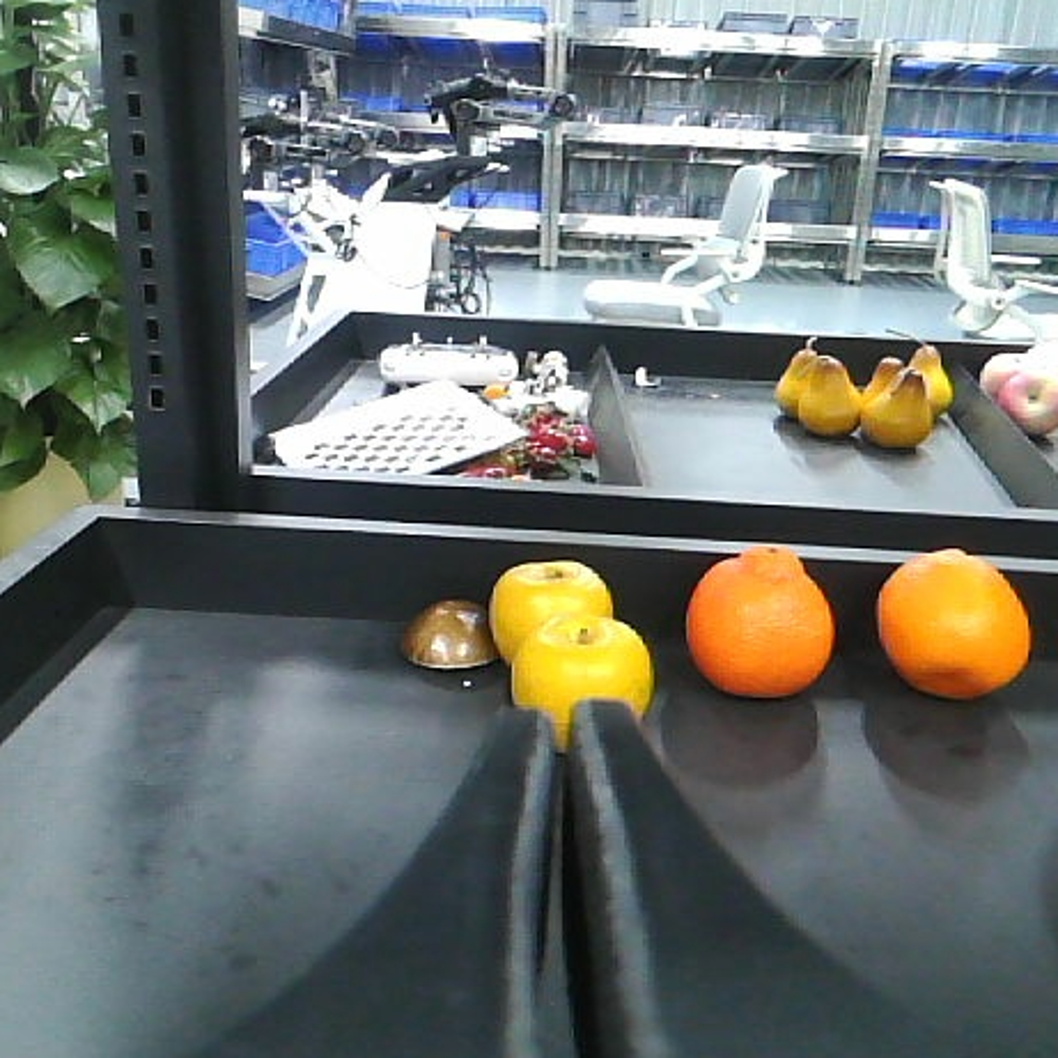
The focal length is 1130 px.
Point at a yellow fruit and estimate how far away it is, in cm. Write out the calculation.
Pixel: (574, 659)
Endpoints: (515, 701), (646, 645)
Size in the image = sqrt((646 - 515)^2 + (701 - 645)^2) = 142 px
Real size ≈ 8.4 cm
Depth = focal length * real size / size in the image = 1130 * 8.4 / 142 = 66.8 cm
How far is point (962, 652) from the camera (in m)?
0.721
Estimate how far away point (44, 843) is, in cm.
56.5
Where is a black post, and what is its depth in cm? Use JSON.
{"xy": [170, 51], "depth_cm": 75.1}
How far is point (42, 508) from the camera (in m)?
2.175
